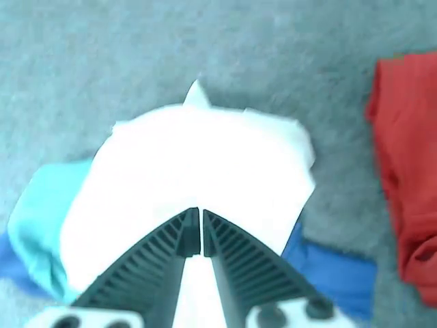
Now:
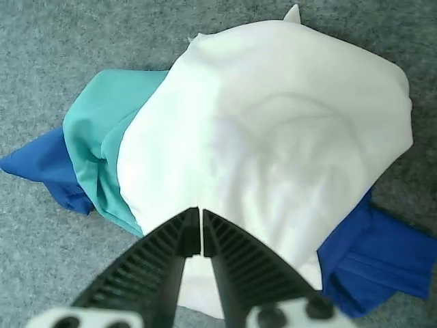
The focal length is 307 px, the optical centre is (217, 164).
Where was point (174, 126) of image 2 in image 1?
[101, 214]
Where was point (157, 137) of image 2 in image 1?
[89, 227]
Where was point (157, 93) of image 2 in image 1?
[85, 186]
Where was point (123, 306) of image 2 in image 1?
on the gripper
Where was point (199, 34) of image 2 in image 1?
[117, 122]
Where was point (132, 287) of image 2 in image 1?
on the gripper
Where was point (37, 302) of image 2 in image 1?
out of view
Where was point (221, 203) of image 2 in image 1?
hidden
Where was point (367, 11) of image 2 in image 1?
[261, 72]
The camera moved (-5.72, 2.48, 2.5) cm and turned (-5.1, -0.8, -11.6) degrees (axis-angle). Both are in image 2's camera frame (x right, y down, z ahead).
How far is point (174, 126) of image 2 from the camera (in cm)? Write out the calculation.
In image 1: (101, 214)
Lens distortion: small
With the camera's turn undone = (101, 214) rotated by (5.1, 0.8, 11.6) degrees = (102, 163)
Disparity in x = 102 - 174 = -72 px
Pixels from centre = 102 - 217 = -115 px
Depth = (focal length * move right - pixels from centre * move ahead) / disparity = (307 * (-5.72) - (-115) * 2.5) / (-72) = (-1756.04 - (-287.5)) / (-72) = -1468.54 / (-72) = 20.4 cm
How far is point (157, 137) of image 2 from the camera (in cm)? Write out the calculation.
In image 1: (89, 227)
Lens distortion: small
With the camera's turn undone = (89, 227) rotated by (5.1, 0.8, 11.6) degrees = (88, 173)
Disparity in x = 88 - 157 = -69 px
Pixels from centre = 88 - 217 = -129 px
Depth = (focal length * move right - pixels from centre * move ahead) / disparity = (307 * (-5.72) - (-129) * 2.5) / (-69) = (-1756.04 - (-322.5)) / (-69) = -1433.54 / (-69) = 20.8 cm
